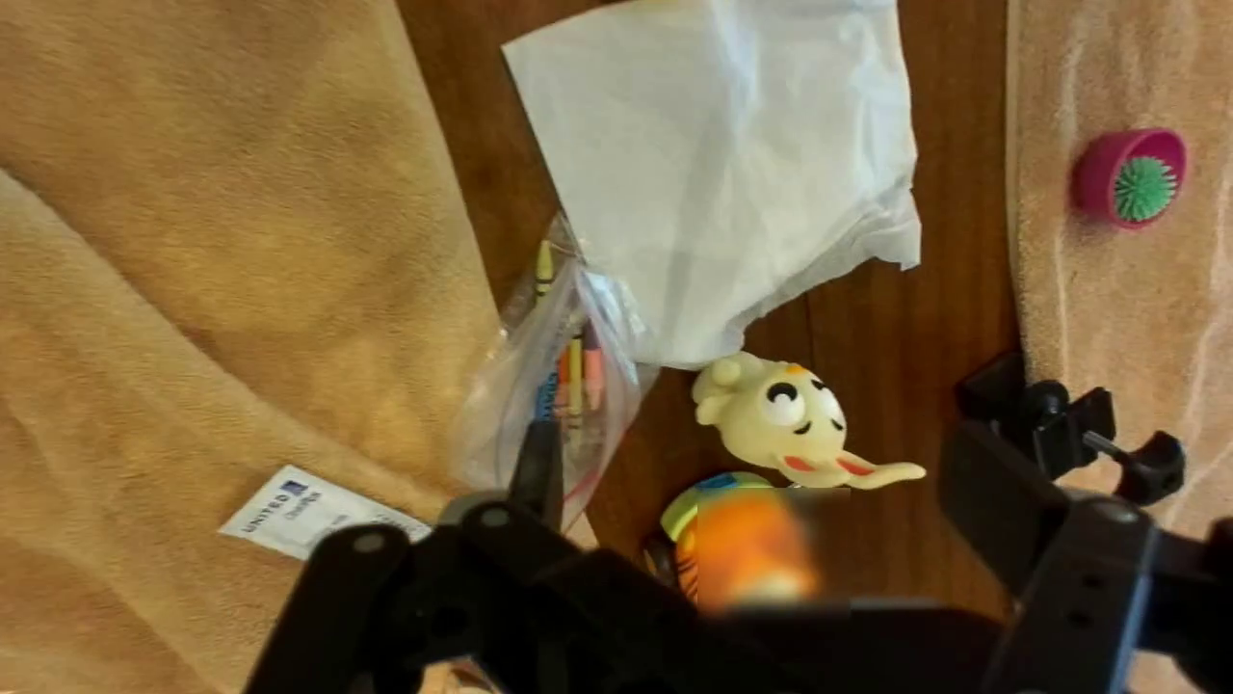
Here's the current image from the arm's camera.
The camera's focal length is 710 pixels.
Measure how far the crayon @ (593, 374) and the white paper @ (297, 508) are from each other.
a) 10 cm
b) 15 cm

b

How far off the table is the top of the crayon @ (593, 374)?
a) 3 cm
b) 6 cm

b

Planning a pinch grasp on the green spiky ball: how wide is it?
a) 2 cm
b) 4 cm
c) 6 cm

b

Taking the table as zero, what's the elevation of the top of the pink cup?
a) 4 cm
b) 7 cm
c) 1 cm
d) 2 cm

a

